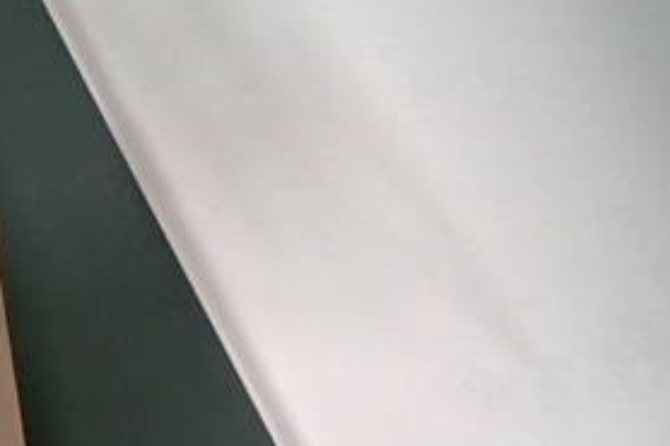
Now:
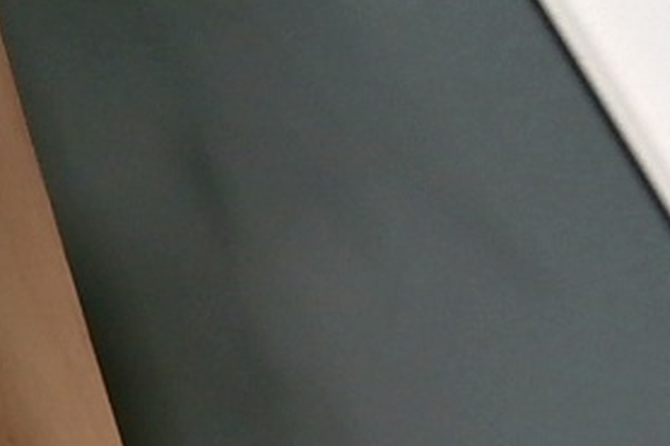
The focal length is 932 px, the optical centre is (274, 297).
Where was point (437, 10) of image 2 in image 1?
[25, 105]
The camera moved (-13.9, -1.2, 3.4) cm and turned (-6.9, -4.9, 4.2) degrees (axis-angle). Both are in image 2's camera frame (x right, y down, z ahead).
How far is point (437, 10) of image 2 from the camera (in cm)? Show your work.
In image 1: (25, 105)
Lens distortion: small
Corrected for the turn = (25, 105) rotated by (6.9, 4.9, -4.2) degrees = (85, 6)
Parallax in x = 85 - 437 = -352 px
Pixels from centre = 85 - 274 = -189 px
Depth = (focal length * move right - pixels from centre * move ahead) / parallax = (932 * (-13.9) - (-189) * 3.4) / (-352) = (-12954.8 - (-642.6)) / (-352) = -12312.2 / (-352) = 35.0 cm
